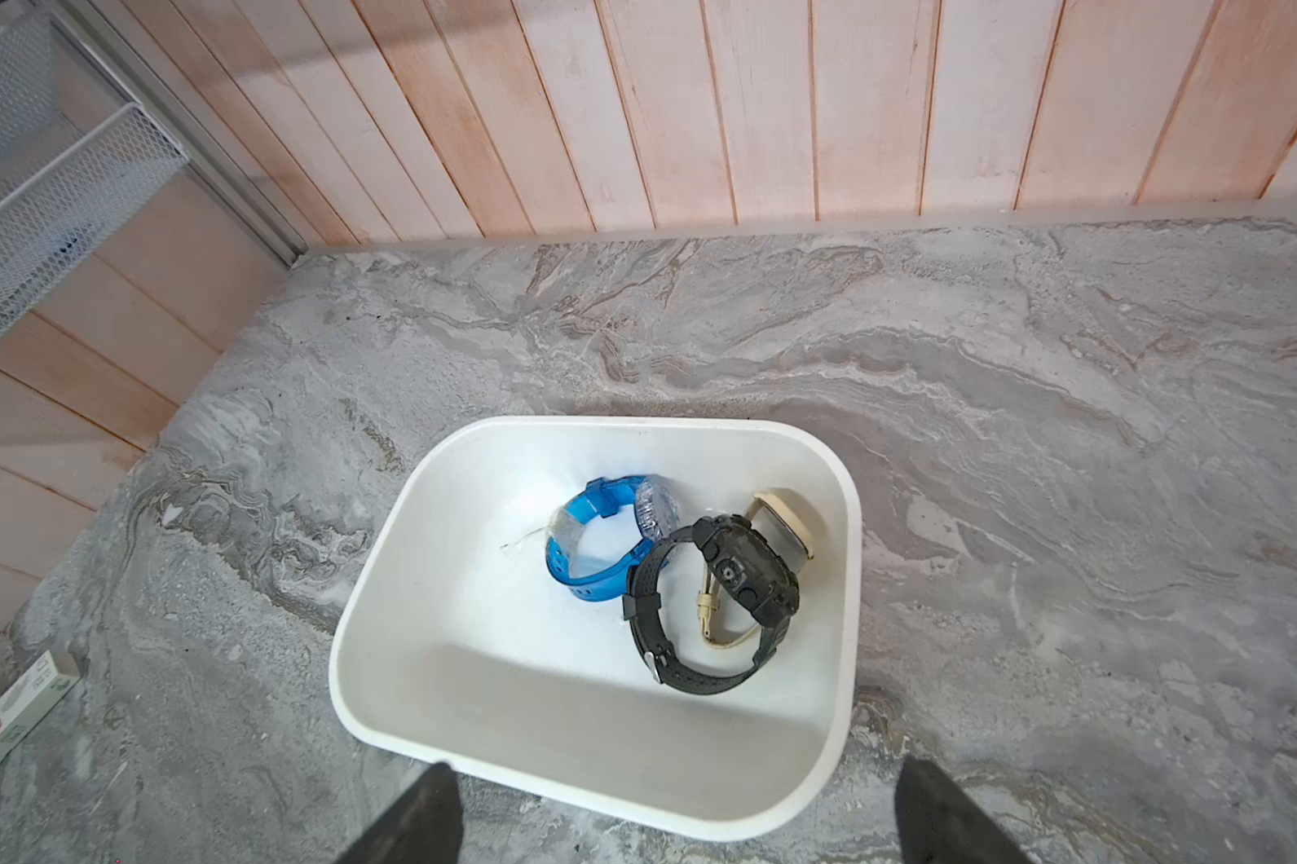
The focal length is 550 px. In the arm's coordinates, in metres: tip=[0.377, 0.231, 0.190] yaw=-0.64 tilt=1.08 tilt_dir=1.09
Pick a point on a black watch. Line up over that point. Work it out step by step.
Black watch: pixel (746, 565)
Where the gripper would land: (801, 846)
Offset right in the picture ≈ -0.006 m
Offset up in the picture ≈ 0.093 m
Picture right, in the arm's axes = (cos(yaw), sin(yaw)) = (cos(-0.64), sin(-0.64)) = (0.802, -0.597)
Picture up, in the arm's axes = (-sin(yaw), cos(yaw)) = (0.597, 0.802)
Move = offset right * picture right + offset up * picture up = -0.006 * (0.802, -0.597) + 0.093 * (0.597, 0.802) = (0.051, 0.078) m
Goal = tip + move = (0.377, 0.231) + (0.051, 0.078) = (0.428, 0.309) m
Distance to move = sqrt(0.051^2 + 0.078^2) = 0.093 m
Lined up before moving (within 0.02 m)? 0.093 >= 0.02, so no
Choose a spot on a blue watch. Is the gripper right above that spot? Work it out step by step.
Blue watch: pixel (605, 497)
Where the gripper would land: (801, 846)
Offset right in the picture ≈ -0.093 m
Offset up in the picture ≈ 0.162 m
Picture right, in the arm's axes = (cos(yaw), sin(yaw)) = (cos(-0.64), sin(-0.64)) = (0.802, -0.597)
Picture up, in the arm's axes = (-sin(yaw), cos(yaw)) = (0.597, 0.802)
Move = offset right * picture right + offset up * picture up = -0.093 * (0.802, -0.597) + 0.162 * (0.597, 0.802) = (0.022, 0.185) m
Goal = tip + move = (0.377, 0.231) + (0.022, 0.185) = (0.399, 0.416) m
Distance to move = sqrt(0.022^2 + 0.185^2) = 0.186 m
Lined up (within 0.02 m)? 0.186 >= 0.02, so no
